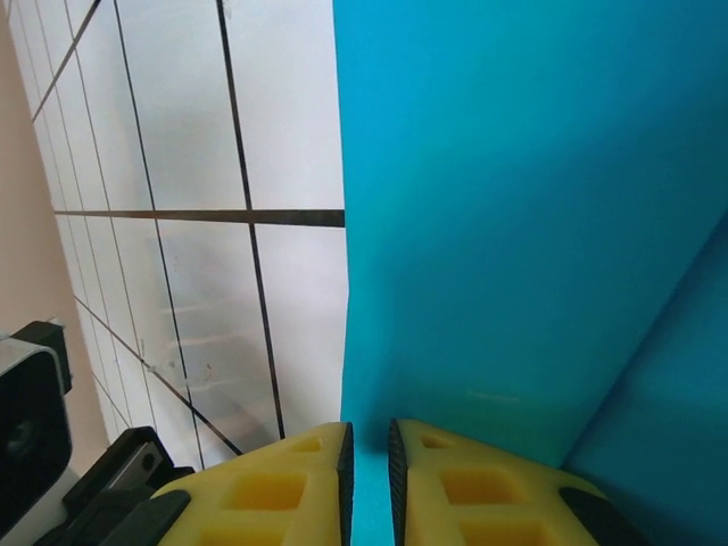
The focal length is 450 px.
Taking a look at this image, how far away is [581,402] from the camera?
63 millimetres

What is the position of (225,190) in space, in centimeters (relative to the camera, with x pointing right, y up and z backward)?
(-4.4, 2.8, -14.5)

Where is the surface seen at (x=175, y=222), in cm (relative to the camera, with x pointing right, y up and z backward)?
(-7.9, 2.3, -18.9)

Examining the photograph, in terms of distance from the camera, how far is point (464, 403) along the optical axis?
7.9 centimetres

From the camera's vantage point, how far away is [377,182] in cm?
8.4

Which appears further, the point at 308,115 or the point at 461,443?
the point at 308,115

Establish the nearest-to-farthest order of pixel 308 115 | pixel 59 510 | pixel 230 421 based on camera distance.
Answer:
pixel 308 115
pixel 59 510
pixel 230 421

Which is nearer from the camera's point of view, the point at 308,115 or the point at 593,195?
the point at 593,195

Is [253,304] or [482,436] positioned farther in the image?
[253,304]

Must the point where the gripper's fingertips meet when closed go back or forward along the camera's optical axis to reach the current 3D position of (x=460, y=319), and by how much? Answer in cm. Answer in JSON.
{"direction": "back", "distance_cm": 1.7}

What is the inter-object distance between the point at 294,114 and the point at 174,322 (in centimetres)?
15.4

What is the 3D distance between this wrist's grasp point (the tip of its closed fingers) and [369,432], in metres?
0.007

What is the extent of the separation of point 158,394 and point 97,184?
0.145 metres

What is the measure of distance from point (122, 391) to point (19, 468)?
336 millimetres

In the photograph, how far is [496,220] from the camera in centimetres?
6.7

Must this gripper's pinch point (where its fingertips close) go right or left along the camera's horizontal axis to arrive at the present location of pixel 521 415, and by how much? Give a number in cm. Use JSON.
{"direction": "right", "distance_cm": 2.3}

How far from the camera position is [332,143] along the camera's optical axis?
97mm

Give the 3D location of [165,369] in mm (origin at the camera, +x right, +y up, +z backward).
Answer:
(-115, -53, -259)

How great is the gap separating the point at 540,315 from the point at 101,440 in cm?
69.5

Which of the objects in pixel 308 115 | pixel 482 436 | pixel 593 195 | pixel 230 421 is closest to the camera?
pixel 593 195

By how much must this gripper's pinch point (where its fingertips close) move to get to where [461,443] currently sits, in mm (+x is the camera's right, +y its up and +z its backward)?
(15, 6, 16)

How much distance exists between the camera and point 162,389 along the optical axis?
0.278m

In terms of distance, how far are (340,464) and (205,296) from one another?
0.126m

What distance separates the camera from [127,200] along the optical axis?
24.4 cm

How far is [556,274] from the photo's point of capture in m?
0.063

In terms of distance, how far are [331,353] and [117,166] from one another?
0.198 m

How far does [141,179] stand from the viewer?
0.216 m
